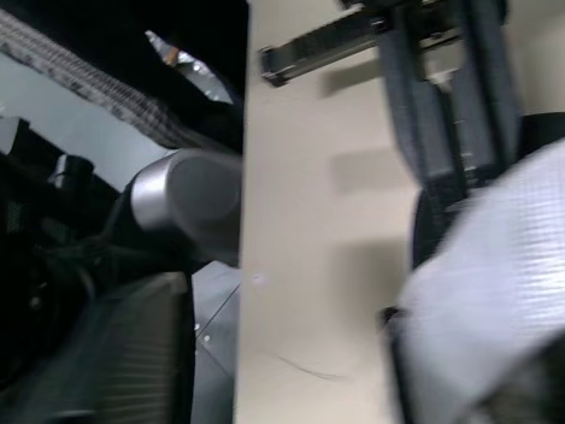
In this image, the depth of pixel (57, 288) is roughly 252 millimeters.
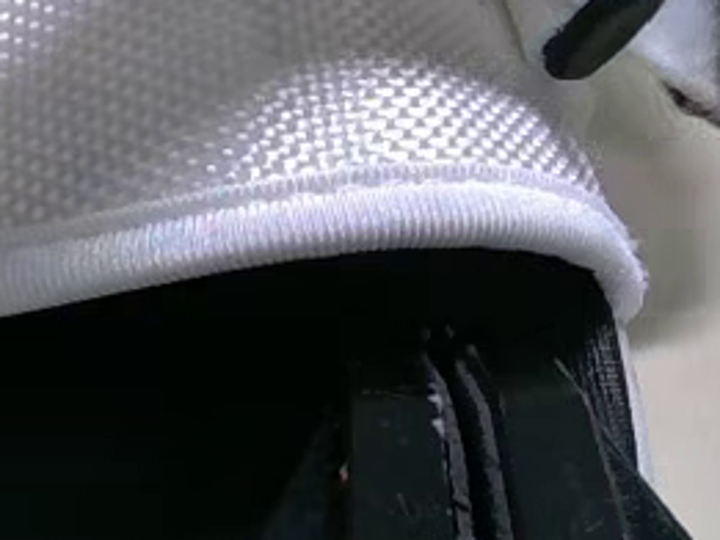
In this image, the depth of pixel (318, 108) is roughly 83 millimeters.
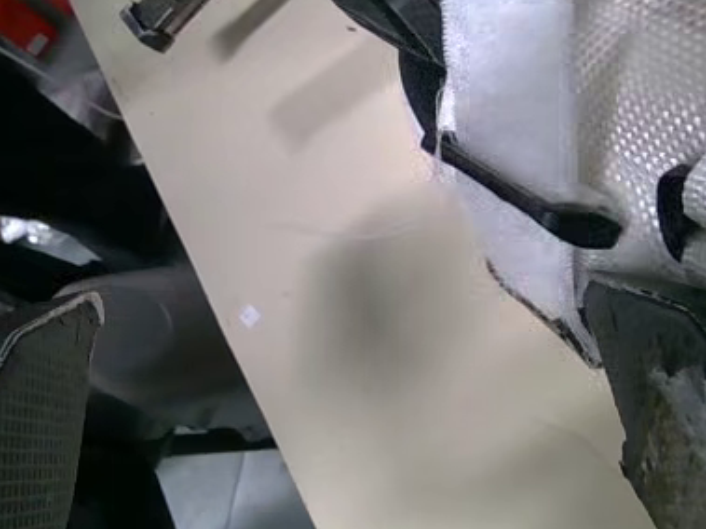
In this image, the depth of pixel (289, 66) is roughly 198 millimeters.
